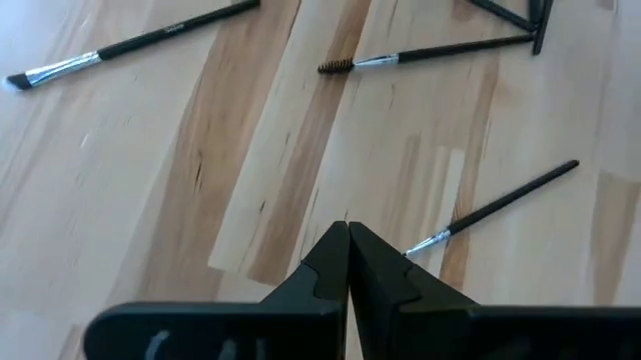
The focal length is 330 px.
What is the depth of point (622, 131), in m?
0.223
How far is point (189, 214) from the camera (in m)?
0.184
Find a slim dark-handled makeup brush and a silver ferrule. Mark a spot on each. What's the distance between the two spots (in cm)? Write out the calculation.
Slim dark-handled makeup brush: pixel (466, 221), depth ≈ 19.9 cm
Silver ferrule: pixel (47, 73), depth ≈ 18.8 cm
Difference in the image plane ≈ 26.5 cm
Depth difference = 19.9 - 18.8 = 1.1 cm
Total distance = sqrt(difference in the image plane^2 + depth difference^2) = sqrt(26.5^2 + 1.1^2) = 26.5 cm
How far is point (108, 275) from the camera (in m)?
0.174
